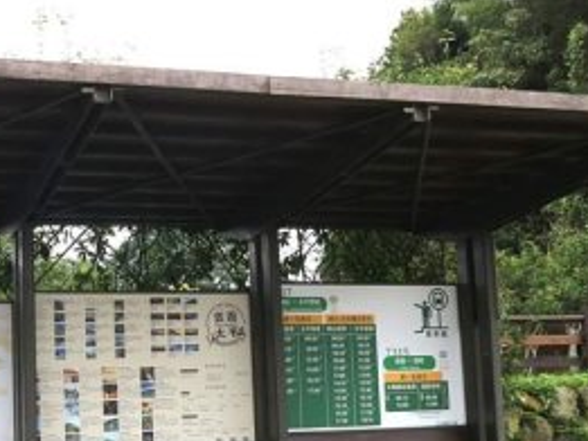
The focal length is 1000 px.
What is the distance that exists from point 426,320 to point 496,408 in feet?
3.37

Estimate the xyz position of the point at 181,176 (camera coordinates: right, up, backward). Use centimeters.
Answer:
(-89, 35, -795)

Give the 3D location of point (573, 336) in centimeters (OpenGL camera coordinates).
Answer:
(354, -150, -1350)

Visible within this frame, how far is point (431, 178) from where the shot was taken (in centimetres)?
892

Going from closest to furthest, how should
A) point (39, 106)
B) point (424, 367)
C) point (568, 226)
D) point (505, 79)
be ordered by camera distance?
1. point (39, 106)
2. point (424, 367)
3. point (568, 226)
4. point (505, 79)

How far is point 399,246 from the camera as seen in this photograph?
1116 centimetres

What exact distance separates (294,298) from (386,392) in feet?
4.02

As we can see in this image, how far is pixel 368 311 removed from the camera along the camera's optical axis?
9.41 metres

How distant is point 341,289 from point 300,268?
128cm

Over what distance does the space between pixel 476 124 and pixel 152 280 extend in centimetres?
359

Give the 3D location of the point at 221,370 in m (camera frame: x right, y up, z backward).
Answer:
(-0.62, -1.30, -8.66)

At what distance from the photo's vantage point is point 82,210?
8.65 meters

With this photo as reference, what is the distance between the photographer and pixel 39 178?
24.2 ft

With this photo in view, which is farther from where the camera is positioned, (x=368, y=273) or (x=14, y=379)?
(x=368, y=273)

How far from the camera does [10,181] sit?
7731 mm

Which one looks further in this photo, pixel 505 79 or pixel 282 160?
pixel 505 79

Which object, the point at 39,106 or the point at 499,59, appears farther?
the point at 499,59

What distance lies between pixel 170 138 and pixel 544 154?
3.07 metres

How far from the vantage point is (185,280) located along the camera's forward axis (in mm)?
9951

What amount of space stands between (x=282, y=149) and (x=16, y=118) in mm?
2116

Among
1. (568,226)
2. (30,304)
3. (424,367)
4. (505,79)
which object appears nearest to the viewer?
(30,304)

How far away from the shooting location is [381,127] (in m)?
7.45

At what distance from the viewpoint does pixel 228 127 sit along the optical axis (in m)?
7.24
